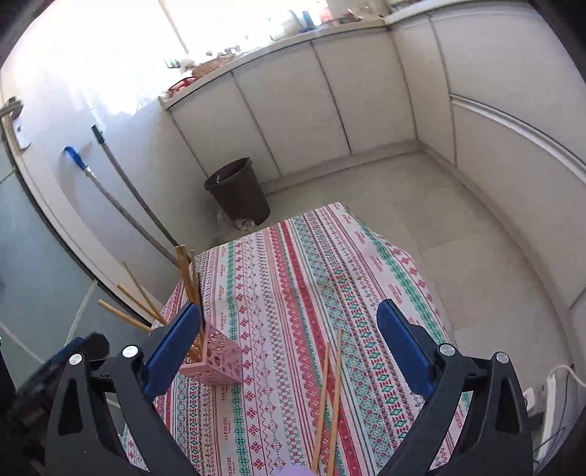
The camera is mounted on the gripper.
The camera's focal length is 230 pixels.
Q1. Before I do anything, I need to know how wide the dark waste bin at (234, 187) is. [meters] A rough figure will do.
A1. I'd say 0.21 m.

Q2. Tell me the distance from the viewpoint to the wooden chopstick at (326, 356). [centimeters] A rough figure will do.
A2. 29 cm.

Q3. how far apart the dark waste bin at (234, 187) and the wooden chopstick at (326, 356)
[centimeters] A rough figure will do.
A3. roughly 83 cm

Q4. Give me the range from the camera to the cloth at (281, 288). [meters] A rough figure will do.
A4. 0.41 m, roughly.

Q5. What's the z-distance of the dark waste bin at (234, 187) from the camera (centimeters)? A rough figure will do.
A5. It's 96 cm away.

